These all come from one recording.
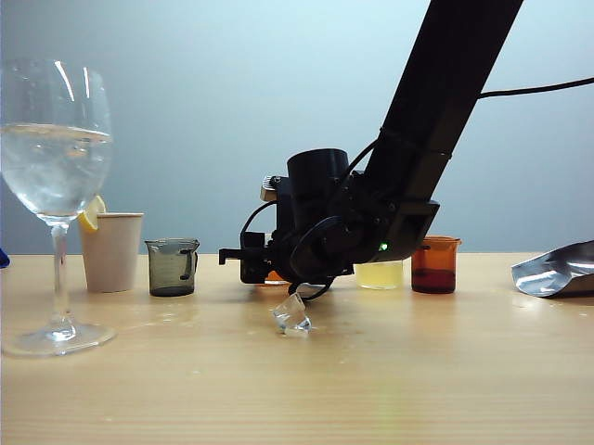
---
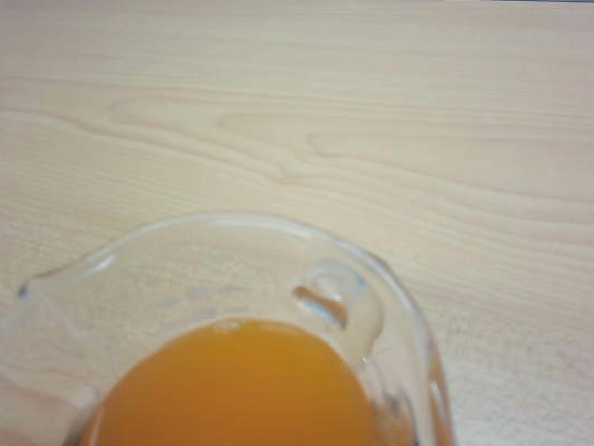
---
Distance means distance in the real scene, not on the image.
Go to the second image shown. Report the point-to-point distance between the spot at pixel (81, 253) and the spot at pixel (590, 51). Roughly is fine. 11 in
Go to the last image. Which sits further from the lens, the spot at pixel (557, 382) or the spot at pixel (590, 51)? the spot at pixel (590, 51)
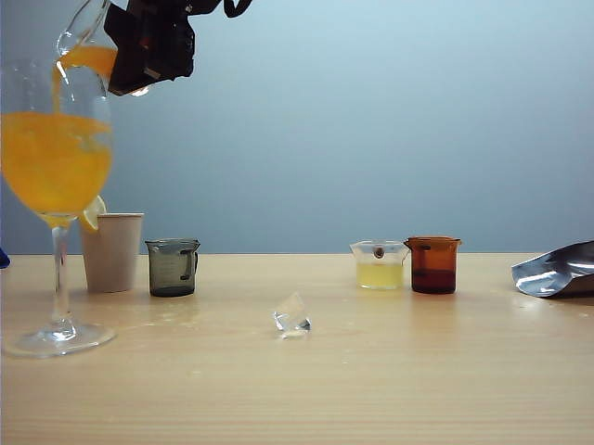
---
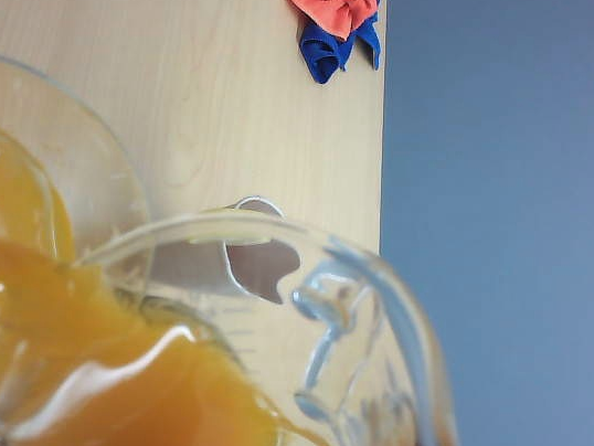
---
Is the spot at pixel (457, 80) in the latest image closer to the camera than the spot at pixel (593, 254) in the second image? nope
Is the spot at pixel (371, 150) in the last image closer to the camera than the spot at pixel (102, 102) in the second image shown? nope
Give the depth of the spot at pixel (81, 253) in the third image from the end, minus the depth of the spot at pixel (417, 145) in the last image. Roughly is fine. -74 in
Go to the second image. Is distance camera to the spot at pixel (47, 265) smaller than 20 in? yep
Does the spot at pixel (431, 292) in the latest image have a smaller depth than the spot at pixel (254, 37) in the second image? nope
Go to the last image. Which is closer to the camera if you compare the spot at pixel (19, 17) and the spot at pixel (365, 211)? the spot at pixel (19, 17)
